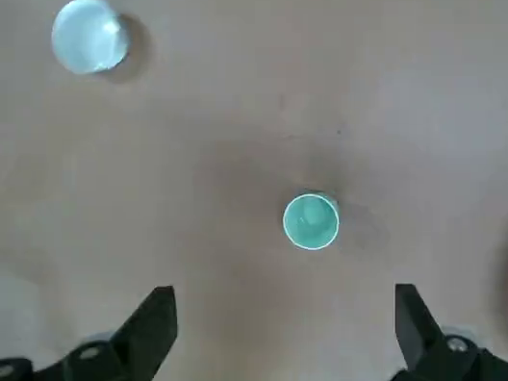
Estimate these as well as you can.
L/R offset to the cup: Right 1 centimeter
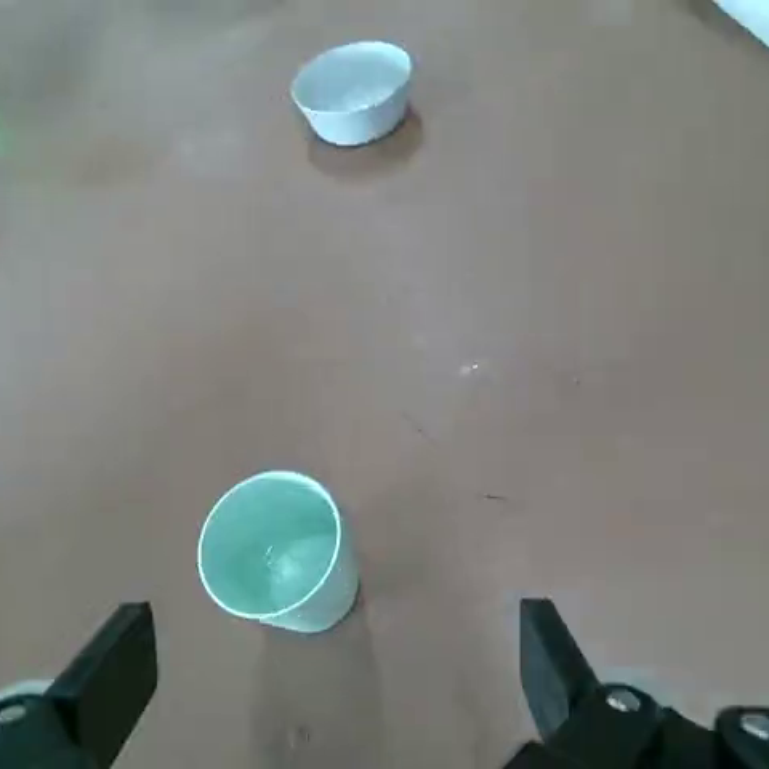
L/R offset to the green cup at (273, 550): Left 5 centimeters
